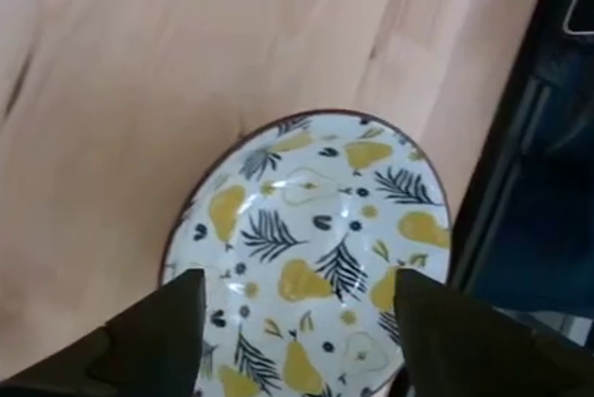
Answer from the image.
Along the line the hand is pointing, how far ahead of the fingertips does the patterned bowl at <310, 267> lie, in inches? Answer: 3.6 inches.
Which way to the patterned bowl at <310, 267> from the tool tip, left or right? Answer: Right.
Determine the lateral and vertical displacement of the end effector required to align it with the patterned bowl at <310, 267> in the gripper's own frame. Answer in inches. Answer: Right: 0.8 inches, down: 1.6 inches.
